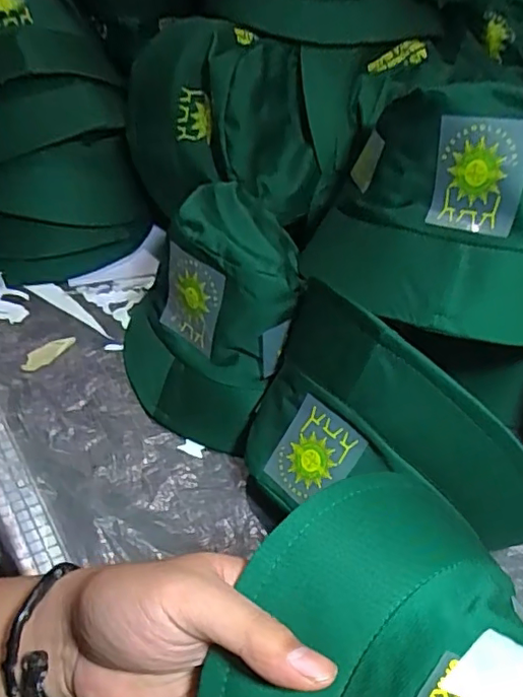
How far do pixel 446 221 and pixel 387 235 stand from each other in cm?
4.2

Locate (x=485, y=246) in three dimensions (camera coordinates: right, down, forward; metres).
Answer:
(0.153, -0.060, 0.417)

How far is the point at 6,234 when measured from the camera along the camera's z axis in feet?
1.978

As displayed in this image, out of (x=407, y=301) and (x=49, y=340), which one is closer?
(x=407, y=301)

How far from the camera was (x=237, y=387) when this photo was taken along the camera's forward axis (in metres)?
0.457

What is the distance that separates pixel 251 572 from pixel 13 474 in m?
0.296

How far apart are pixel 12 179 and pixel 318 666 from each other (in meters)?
0.534

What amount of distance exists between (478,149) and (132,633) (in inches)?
14.34

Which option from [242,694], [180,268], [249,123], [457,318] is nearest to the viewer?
[242,694]

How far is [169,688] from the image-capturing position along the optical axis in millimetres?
203

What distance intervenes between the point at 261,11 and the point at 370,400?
399 millimetres

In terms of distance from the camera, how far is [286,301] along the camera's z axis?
43.1 cm

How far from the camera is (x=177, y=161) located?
600mm

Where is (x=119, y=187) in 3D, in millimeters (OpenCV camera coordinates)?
(-135, -139, 631)

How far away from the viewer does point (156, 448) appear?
18.57 inches

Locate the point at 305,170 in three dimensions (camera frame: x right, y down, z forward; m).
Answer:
(0.041, -0.142, 0.574)

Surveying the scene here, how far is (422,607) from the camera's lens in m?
0.183

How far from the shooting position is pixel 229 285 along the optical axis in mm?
436

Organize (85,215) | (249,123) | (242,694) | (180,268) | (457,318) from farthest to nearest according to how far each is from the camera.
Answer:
(85,215) > (249,123) > (180,268) > (457,318) > (242,694)

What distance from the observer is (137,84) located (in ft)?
2.059

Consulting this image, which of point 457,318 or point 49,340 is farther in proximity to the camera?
point 49,340

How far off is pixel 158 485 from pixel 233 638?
280mm

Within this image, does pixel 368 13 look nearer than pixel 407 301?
No
